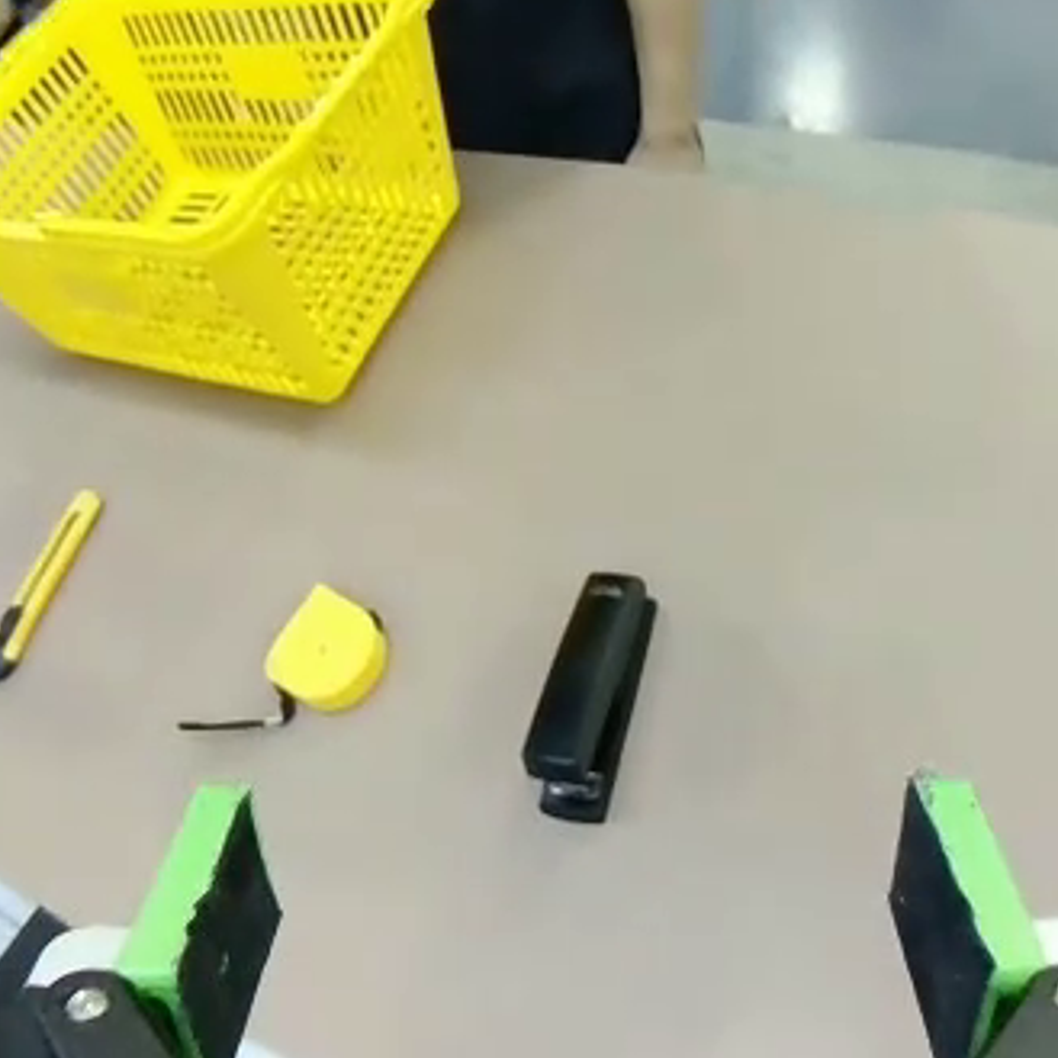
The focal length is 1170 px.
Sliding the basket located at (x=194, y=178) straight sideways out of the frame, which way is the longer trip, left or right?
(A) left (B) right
(B) right
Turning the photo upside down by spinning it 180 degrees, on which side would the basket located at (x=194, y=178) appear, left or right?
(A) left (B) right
(B) right
